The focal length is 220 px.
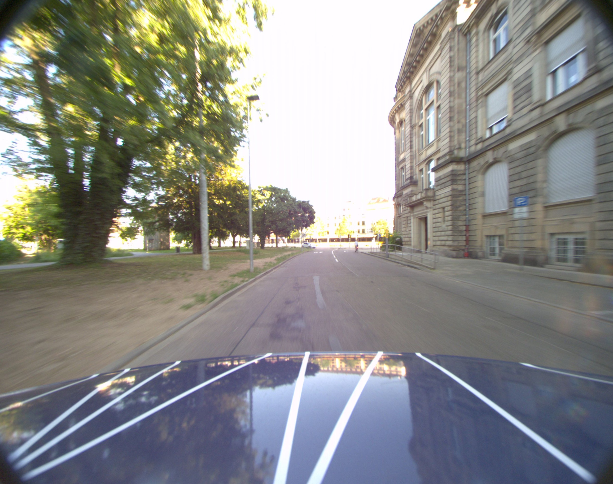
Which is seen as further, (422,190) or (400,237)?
(400,237)

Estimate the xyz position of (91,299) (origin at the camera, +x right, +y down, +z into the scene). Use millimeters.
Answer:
(-5847, 1490, 5831)

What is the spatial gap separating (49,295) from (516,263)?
18.6 metres

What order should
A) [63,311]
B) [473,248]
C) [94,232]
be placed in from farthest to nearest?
[473,248], [94,232], [63,311]

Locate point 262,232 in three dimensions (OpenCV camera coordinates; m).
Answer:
(-7.25, -1.96, 34.62)

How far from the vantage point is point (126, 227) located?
1103cm

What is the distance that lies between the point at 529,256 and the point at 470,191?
5694 millimetres

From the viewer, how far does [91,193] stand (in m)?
8.64

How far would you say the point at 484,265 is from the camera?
12.4m

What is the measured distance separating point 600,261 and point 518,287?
11.3ft

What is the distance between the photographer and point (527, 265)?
10435 millimetres

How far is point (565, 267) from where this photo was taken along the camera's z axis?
30.5 feet

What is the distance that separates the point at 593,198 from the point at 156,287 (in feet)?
54.6

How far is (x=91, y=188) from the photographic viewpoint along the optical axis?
28.2ft

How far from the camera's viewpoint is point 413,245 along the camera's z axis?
775 inches

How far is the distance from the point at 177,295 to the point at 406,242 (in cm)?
2072

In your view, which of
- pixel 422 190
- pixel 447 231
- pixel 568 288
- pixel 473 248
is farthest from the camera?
pixel 422 190

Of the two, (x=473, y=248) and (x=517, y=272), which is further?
(x=473, y=248)

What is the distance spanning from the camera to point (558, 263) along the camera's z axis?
9.72 metres

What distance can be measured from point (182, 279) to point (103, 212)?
15.2 ft

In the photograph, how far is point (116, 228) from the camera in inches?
411

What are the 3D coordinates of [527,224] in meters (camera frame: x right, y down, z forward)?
(10.77, -0.99, 10.57)

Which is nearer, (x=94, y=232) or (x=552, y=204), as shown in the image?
(x=94, y=232)
